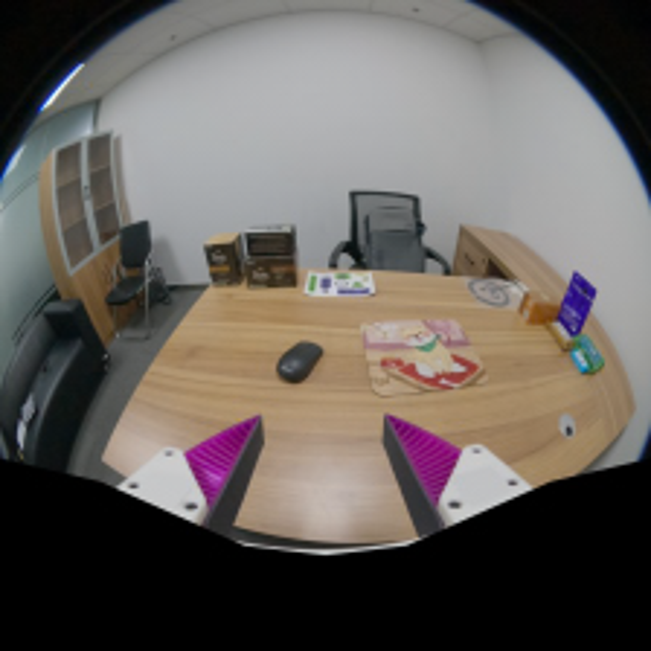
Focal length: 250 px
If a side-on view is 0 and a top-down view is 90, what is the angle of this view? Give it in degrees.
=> 40
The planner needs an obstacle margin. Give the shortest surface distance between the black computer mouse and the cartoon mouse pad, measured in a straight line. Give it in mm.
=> 91
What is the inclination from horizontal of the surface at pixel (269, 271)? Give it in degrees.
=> 87
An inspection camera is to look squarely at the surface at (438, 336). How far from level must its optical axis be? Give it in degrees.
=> 90
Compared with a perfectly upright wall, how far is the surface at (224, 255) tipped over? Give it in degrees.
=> 0
